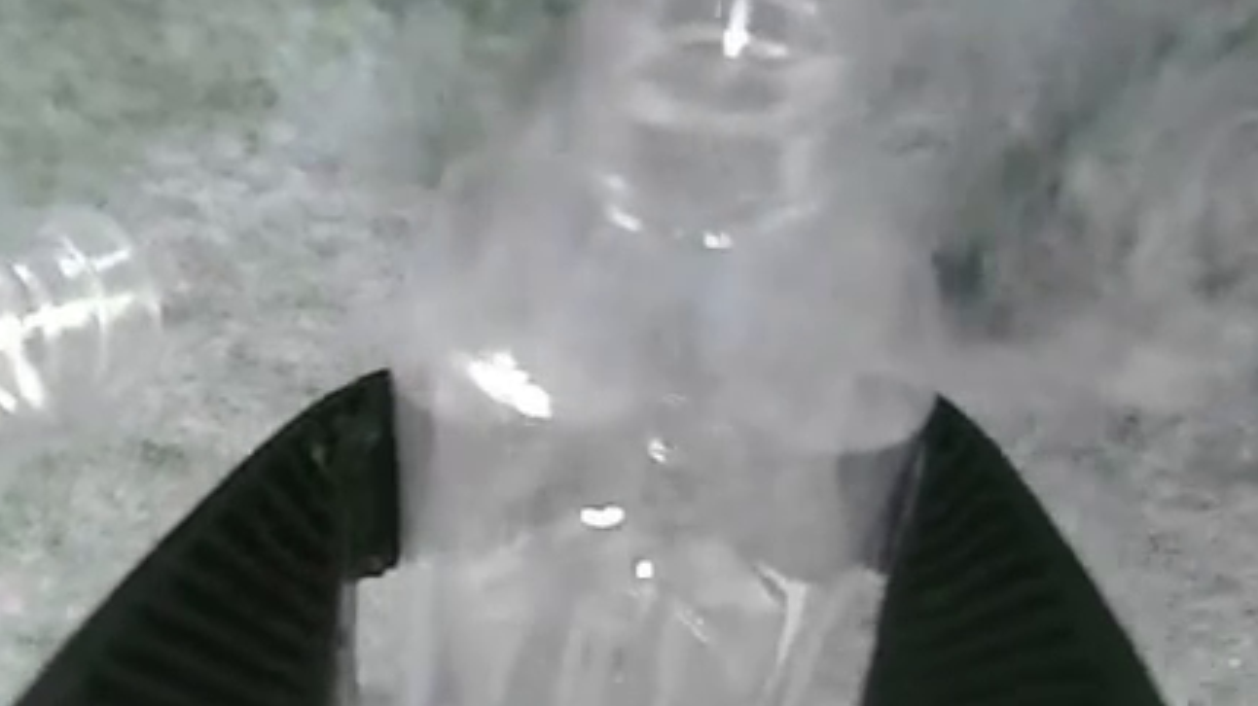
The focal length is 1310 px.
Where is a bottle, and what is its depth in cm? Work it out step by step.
Position in the image: (669, 307)
Edges: (401, 401), (926, 401)
Apparent size = 926 - 401 = 525 px
Actual size ≈ 4.9 cm
Distance = focal length · actual size / apparent size = 1310 · 4.9 / 525 = 12.2 cm
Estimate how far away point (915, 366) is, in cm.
12.9
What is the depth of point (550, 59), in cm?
10.7
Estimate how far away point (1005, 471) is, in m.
0.12
